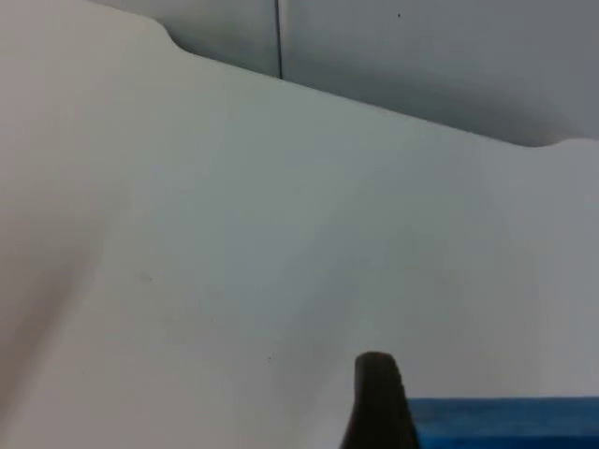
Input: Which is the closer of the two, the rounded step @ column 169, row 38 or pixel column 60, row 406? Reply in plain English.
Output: Weighing the rounded step @ column 169, row 38 against pixel column 60, row 406 for camera distance, the nearer is pixel column 60, row 406.
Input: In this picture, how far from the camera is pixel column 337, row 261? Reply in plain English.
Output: Looking through the camera, pixel column 337, row 261 is about 0.454 metres away.
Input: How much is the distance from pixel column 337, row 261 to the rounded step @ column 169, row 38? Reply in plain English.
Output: The distance separating pixel column 337, row 261 and the rounded step @ column 169, row 38 is roughly 0.292 metres.
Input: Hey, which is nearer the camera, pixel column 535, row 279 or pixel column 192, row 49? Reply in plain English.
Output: Measured from the camera, the closer of pixel column 535, row 279 and pixel column 192, row 49 is pixel column 535, row 279.
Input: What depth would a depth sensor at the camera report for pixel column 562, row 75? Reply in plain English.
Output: Pixel column 562, row 75 sits 0.466 metres from the camera.
